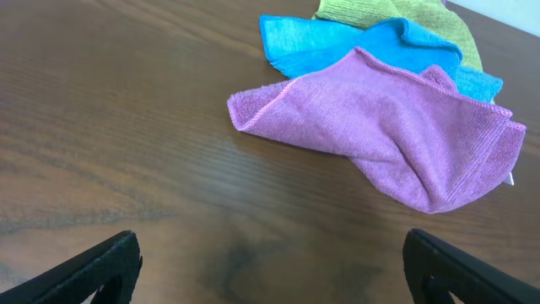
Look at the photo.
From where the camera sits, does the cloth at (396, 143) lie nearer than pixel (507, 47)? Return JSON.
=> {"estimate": true}
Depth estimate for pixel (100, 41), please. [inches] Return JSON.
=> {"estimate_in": 9.8}
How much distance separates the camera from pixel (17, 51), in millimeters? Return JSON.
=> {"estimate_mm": 220}
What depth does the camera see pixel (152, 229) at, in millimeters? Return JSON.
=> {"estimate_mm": 179}
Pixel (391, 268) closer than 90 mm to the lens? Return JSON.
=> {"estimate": false}
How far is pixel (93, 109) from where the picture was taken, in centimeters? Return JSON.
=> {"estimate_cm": 21.1}
